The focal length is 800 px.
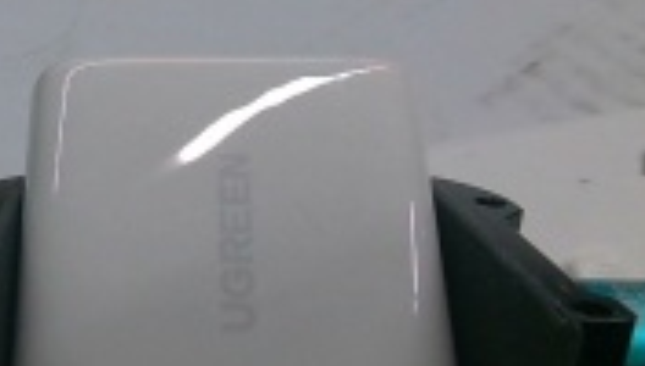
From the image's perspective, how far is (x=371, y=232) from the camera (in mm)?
84

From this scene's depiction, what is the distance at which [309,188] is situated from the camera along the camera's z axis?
0.084 m

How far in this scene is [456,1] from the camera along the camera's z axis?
28.0cm

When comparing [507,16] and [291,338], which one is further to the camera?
[507,16]

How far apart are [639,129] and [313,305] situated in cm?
15.3

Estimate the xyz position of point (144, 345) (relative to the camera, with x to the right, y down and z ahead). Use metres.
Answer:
(-0.017, 0.016, 0.075)

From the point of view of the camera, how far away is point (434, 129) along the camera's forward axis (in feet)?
0.802

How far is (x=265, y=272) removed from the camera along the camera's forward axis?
0.261ft

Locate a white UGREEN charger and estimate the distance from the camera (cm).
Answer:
(225, 294), 7.8 cm

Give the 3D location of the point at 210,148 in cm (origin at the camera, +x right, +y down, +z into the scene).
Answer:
(-1.2, -0.4, 8.4)

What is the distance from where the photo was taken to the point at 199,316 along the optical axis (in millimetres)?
77

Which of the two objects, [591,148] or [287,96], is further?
[591,148]

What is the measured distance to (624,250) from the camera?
0.188 m

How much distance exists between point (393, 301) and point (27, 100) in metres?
0.182

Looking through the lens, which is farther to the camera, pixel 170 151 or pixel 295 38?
pixel 295 38

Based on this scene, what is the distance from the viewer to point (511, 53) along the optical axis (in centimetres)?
26.8

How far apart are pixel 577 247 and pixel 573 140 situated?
0.031 metres

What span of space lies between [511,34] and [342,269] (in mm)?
206
